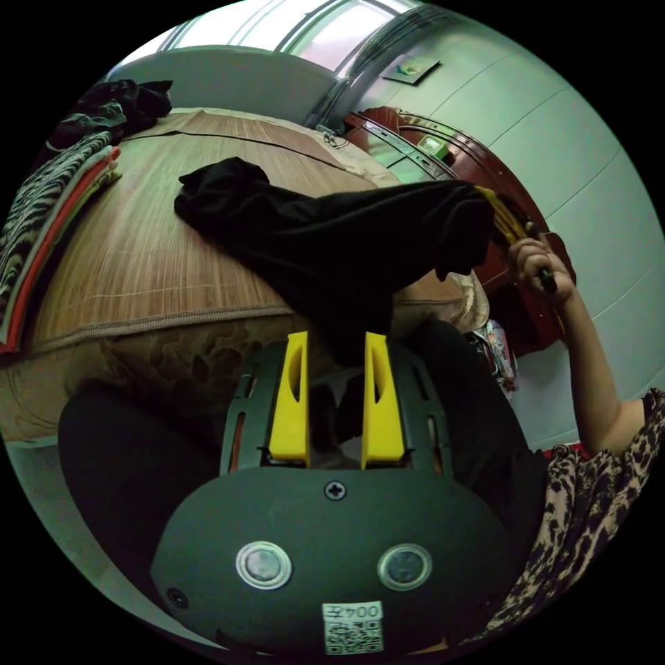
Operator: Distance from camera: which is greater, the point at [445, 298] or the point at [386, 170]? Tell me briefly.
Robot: the point at [386, 170]
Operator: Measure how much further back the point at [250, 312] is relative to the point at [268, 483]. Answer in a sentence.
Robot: It's 6.3 inches farther away.
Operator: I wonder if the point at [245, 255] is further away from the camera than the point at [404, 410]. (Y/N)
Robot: Y.
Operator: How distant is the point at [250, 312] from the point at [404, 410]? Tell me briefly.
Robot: Approximately 7.6 inches.
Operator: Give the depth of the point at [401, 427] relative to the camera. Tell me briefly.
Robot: Close to 2.8 inches.
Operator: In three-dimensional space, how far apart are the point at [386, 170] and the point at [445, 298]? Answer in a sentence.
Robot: I get 39.9 inches.
